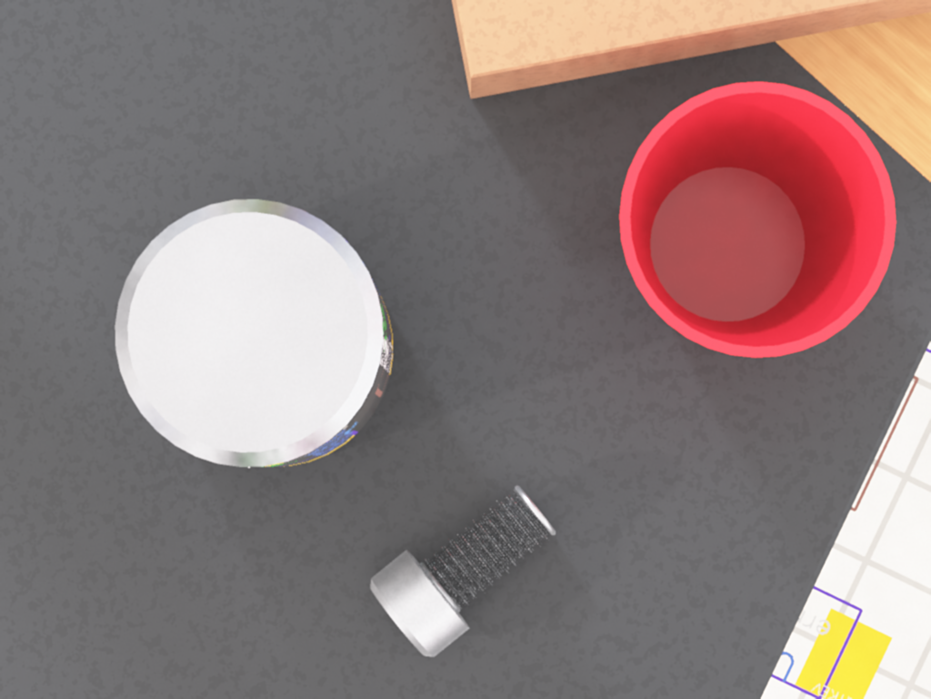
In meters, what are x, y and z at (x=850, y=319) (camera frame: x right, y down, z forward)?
(0.109, -0.009, 0.746)

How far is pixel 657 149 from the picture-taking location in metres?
0.758

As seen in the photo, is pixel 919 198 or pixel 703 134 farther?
pixel 919 198

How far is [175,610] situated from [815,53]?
0.880 feet

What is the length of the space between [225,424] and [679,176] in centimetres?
18.1

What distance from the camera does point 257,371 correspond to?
72.5 centimetres

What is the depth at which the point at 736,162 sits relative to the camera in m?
0.827

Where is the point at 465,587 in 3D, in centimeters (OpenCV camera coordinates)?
(0.0, 7.3, 81.1)

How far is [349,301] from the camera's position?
2.380 feet

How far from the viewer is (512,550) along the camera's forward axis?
81.2 centimetres

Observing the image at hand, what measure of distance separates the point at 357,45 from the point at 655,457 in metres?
0.161

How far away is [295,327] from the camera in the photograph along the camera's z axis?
2.379 feet

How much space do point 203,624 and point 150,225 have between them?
0.417ft

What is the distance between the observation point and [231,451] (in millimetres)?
724

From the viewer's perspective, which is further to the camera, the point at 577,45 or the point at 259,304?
the point at 577,45

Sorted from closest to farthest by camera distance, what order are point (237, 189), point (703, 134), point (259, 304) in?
point (259, 304), point (703, 134), point (237, 189)

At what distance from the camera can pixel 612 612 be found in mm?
831
